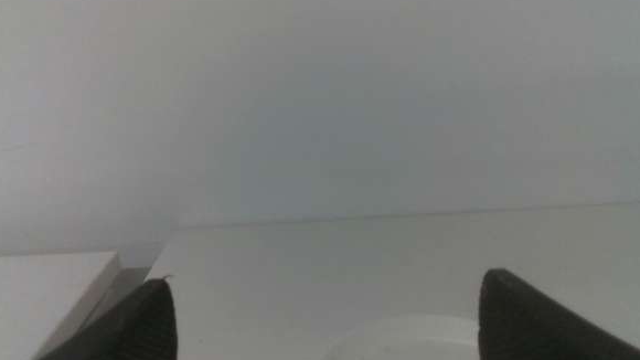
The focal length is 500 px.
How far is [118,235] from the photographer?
667 millimetres

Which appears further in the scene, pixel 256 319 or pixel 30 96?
pixel 30 96

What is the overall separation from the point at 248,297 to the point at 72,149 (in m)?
0.31

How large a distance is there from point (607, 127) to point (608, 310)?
0.28 metres

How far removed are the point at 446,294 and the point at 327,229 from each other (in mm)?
195

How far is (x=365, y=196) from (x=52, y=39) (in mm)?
418

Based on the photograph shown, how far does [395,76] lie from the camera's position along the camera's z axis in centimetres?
59.6

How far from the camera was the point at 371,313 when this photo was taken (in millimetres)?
455

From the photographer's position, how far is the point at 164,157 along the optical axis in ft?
2.07

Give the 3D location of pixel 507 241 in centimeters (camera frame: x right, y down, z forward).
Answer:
(21.1, 6.9, 56.5)

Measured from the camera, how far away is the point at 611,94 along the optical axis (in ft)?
1.99

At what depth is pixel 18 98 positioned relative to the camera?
1.978 ft

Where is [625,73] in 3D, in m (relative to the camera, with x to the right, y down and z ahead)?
(0.362, -0.126, 0.598)

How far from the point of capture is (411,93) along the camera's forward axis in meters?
0.60

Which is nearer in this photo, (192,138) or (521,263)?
(521,263)

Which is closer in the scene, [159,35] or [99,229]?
[159,35]

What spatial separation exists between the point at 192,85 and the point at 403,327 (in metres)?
0.37

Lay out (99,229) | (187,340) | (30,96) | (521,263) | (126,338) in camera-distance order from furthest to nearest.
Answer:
1. (99,229)
2. (30,96)
3. (521,263)
4. (187,340)
5. (126,338)

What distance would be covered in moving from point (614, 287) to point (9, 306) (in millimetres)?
584

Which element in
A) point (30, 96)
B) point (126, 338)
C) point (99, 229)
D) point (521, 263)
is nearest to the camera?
point (126, 338)

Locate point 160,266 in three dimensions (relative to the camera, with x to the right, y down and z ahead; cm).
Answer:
(-18.1, 9.8, 56.5)

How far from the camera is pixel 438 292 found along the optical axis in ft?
1.58

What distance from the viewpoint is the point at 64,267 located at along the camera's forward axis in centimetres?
57.5
